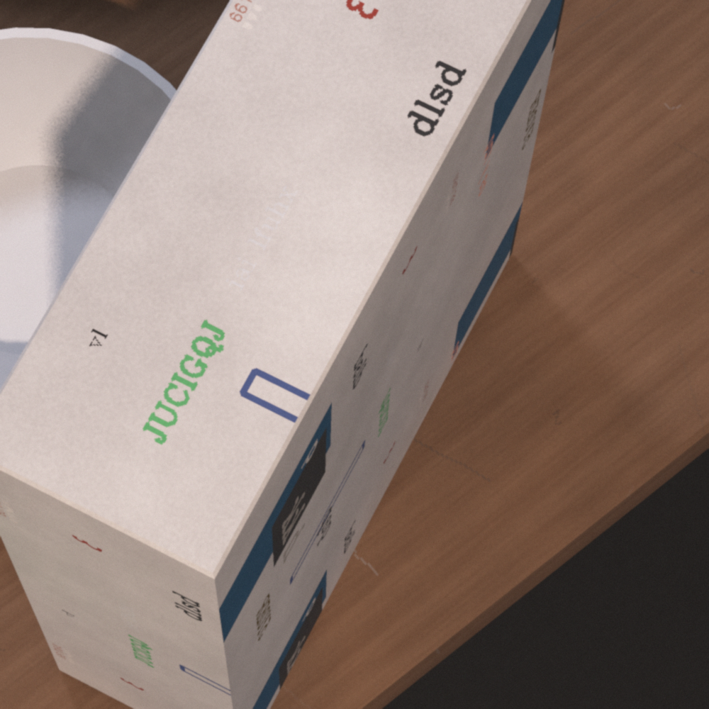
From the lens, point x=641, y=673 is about 162 cm away.
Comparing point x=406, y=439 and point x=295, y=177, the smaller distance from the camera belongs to point x=295, y=177.
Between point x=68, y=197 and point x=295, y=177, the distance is 23 cm.
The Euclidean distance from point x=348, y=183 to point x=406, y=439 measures 20 cm.
